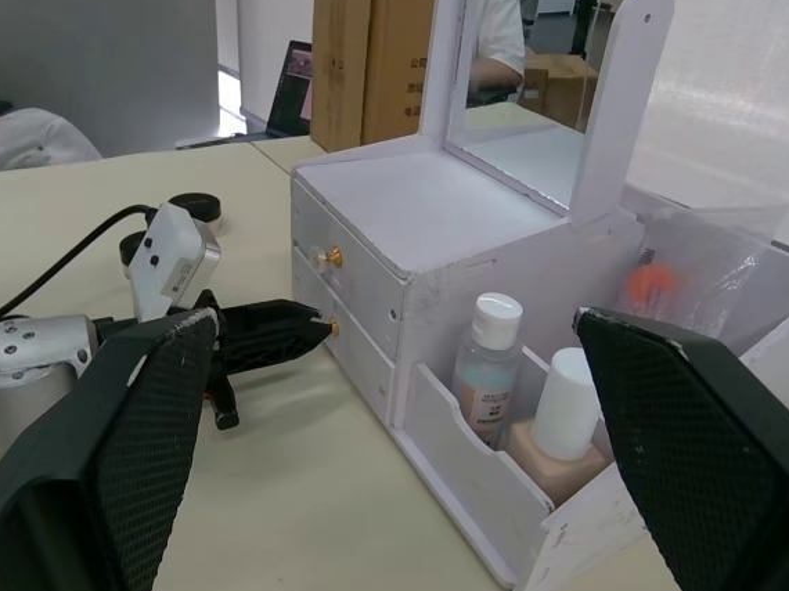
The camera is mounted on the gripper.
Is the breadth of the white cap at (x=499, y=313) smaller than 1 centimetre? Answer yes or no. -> No.
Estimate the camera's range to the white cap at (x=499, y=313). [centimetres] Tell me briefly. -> The depth of the white cap at (x=499, y=313) is 25.6 centimetres.
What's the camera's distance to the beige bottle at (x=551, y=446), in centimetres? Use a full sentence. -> The estimated depth of the beige bottle at (x=551, y=446) from the camera is 23.2 centimetres.
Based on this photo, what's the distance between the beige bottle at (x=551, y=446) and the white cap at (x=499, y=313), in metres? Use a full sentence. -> The estimated distance from the white cap at (x=499, y=313) to the beige bottle at (x=551, y=446) is 0.062 metres.
